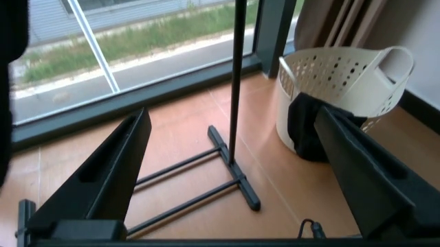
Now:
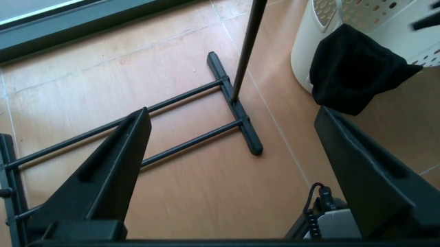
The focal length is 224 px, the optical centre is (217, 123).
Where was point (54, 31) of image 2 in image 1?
[87, 117]
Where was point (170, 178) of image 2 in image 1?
[177, 236]
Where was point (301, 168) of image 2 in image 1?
[297, 219]
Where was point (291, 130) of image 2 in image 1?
[283, 186]
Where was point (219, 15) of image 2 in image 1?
[216, 100]
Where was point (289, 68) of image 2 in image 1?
[277, 136]
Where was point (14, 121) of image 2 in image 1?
[41, 190]
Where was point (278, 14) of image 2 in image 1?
[262, 97]
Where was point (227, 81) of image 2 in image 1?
[225, 147]
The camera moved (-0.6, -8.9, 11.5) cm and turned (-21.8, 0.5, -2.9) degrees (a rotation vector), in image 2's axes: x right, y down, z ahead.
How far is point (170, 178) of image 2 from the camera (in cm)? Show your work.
Match in image 1: (177, 236)
Lens distortion: small
Corrected for the turn = (177, 236) rotated by (21.8, -0.5, 2.9) degrees = (176, 141)
Disparity in y = 141 − 178 = -37 px
Pixels from centre = 141 − 123 = 18 px
Depth = (focal length × move down − pixels from centre × move ahead) ÷ disparity = (224 × (-8.9) − 18 × 11.5) ÷ (-37) = (-1993.6 − 207) ÷ (-37) = -2200.6 ÷ (-37) = 59.5 cm
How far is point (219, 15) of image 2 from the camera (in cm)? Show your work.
Match in image 1: (216, 100)
Lens distortion: small
Corrected for the turn = (216, 100) rotated by (21.8, -0.5, 2.9) degrees = (217, 6)
Disparity in y = 6 − 15 = -9 px, too small to triangulate
Depth by eye ≈ 76.2 cm
